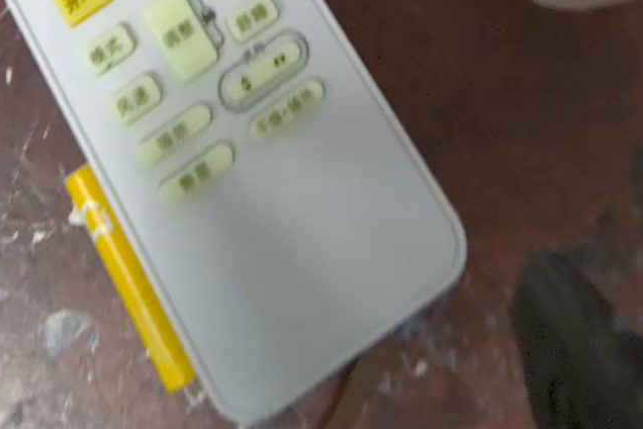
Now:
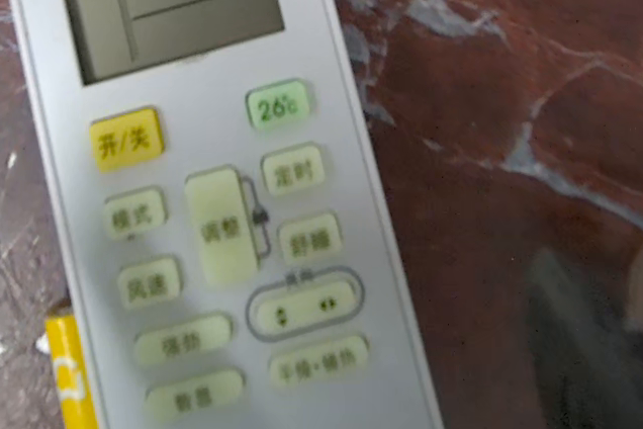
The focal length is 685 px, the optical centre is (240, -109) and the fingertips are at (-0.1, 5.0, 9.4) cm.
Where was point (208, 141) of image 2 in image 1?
out of view
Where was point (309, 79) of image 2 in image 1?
out of view
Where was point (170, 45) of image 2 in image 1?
out of view
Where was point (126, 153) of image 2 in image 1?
[88, 2]
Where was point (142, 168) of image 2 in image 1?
[104, 12]
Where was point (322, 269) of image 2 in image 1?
[269, 39]
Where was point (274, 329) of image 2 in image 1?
[243, 96]
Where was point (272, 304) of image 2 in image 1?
[236, 77]
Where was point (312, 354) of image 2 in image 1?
[280, 105]
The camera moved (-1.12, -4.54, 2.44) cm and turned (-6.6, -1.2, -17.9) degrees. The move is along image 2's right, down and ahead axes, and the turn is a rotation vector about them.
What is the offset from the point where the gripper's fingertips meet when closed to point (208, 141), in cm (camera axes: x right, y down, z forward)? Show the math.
Match in image 1: out of view, so can't triangulate
Depth: about 11.6 cm
Right of the camera: about -0.5 cm
Down from the camera: about 4.0 cm
From the fingertips = (right, down, depth) - fingertips = (-0.5, 4.0, 11.6) - (-0.1, 5.0, 9.4) = (-0.4, -1.0, 2.2) cm
Between the fingers? no
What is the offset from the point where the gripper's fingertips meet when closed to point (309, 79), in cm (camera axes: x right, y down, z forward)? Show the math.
Match in image 1: out of view, so can't triangulate
Depth: about 11.6 cm
Right of the camera: about 1.2 cm
Down from the camera: about 3.0 cm
From the fingertips = (right, down, depth) - fingertips = (1.2, 3.0, 11.6) - (-0.1, 5.0, 9.4) = (1.3, -2.0, 2.2) cm
Between the fingers? no
